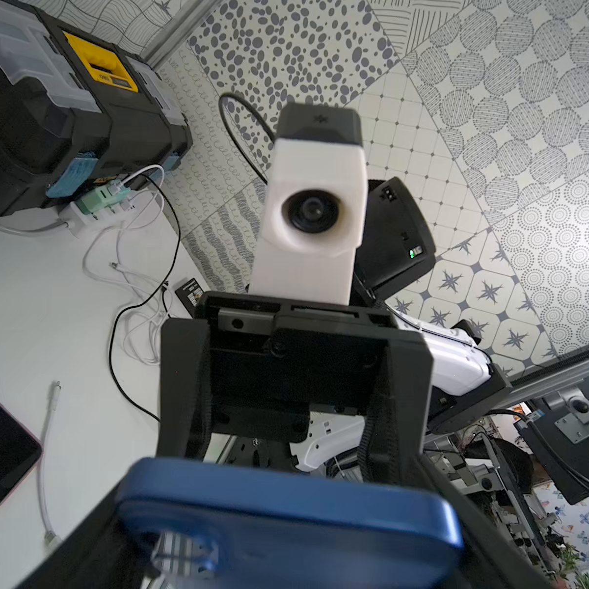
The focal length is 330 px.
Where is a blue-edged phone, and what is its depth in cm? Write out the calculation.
Pixel: (254, 528)
Opposite edges: (123, 523), (458, 523)
Size in pixels = 458 - 123 = 335 px
Physical size: about 6.6 cm
Distance = focal length * physical size / size in pixels = 330 * 6.6 / 335 = 6.5 cm
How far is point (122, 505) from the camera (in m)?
0.06
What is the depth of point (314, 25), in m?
0.68
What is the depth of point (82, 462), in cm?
39.3
